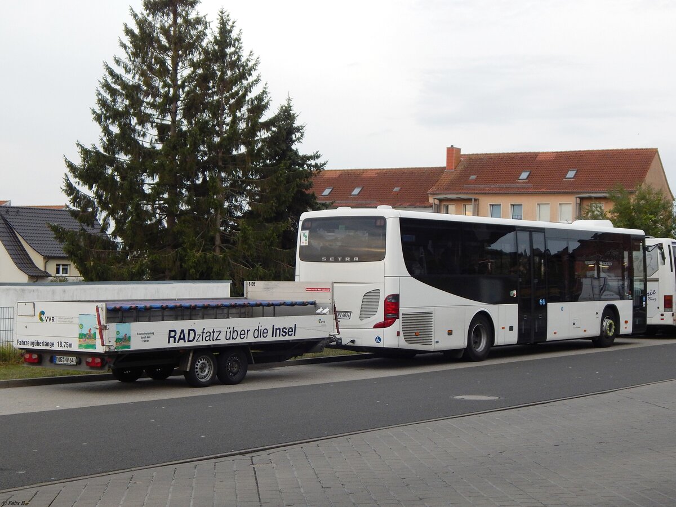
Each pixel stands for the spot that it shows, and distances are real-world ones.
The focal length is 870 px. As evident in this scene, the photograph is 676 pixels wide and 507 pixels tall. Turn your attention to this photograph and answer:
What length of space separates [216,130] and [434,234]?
67.2 feet

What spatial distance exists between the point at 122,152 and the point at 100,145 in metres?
0.92

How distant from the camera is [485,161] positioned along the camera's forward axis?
73.1 m

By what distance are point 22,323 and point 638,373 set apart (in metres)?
11.4

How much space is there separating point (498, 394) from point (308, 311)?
417cm

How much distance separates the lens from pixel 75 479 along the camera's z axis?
7.39 metres

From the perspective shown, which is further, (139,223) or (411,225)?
(139,223)

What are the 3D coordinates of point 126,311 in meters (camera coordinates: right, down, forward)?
(-3.22, 0.89, 13.24)

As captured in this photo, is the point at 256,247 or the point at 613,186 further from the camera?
the point at 613,186

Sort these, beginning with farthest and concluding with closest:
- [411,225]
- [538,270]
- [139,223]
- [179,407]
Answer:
[139,223], [538,270], [411,225], [179,407]

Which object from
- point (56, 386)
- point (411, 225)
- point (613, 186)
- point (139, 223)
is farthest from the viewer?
point (613, 186)

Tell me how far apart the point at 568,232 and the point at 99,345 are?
13556mm

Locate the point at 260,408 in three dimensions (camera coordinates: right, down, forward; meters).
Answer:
(-1.05, 2.10, 11.85)

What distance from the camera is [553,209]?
223 ft

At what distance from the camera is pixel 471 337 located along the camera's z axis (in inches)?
762

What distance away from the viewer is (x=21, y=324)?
13.9 m

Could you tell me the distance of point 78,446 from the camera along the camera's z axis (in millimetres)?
8898

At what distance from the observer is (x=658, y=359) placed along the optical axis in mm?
20234

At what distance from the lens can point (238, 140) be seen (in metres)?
37.4

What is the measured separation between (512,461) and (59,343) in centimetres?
791

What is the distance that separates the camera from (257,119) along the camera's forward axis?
37.9 m

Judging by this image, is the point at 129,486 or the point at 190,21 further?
the point at 190,21

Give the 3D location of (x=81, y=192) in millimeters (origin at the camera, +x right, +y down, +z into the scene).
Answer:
(-10327, -2443, 35125)
